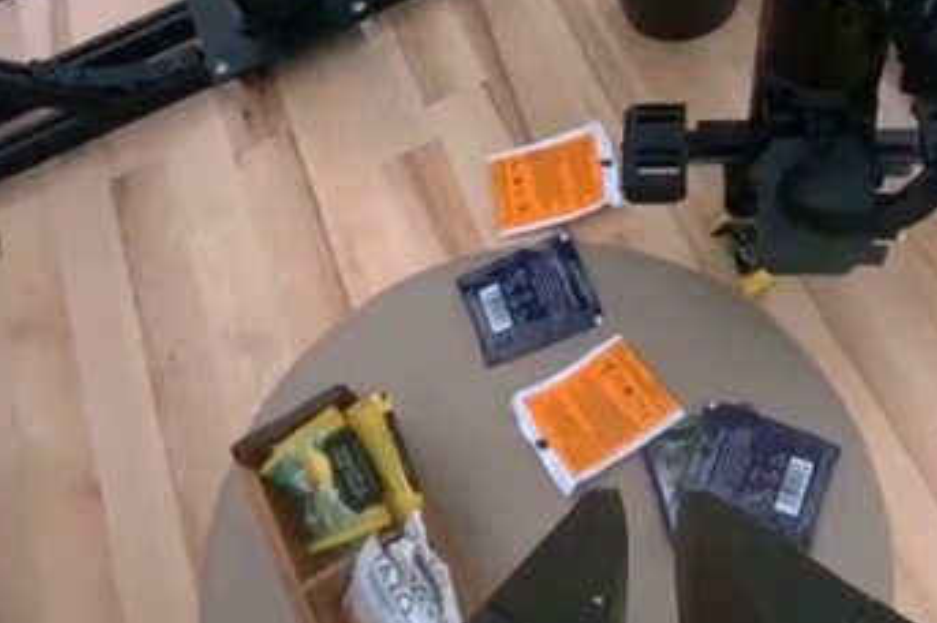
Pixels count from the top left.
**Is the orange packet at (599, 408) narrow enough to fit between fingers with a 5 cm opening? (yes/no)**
No.

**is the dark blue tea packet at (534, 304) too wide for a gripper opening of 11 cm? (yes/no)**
No.

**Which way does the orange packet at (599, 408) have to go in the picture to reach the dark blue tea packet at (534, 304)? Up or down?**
Up.

